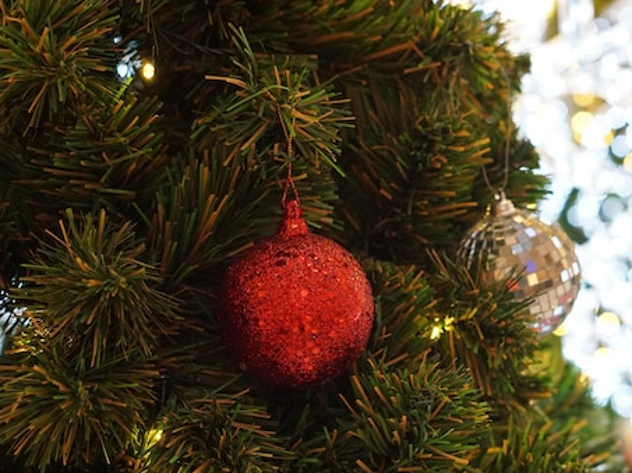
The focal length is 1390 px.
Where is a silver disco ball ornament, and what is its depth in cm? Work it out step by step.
Location: (528, 261)
Edges: (484, 216), (571, 309)
Apparent size = √((571 - 484)² + (309 - 216)²) = 127 px
Physical size ≈ 7.3 cm
Depth = focal length × physical size / apparent size = 1390 × 7.3 / 127 = 79.9 cm
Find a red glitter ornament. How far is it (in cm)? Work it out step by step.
Location: (296, 306)
Edges: (295, 387), (296, 200)
Apparent size = √((296 - 295)² + (387 - 200)²) = 187 px
Physical size ≈ 9.1 cm
Depth = focal length × physical size / apparent size = 1390 × 9.1 / 187 = 67.6 cm
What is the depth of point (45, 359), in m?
0.64
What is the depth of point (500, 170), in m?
0.84
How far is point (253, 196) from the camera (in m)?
0.71
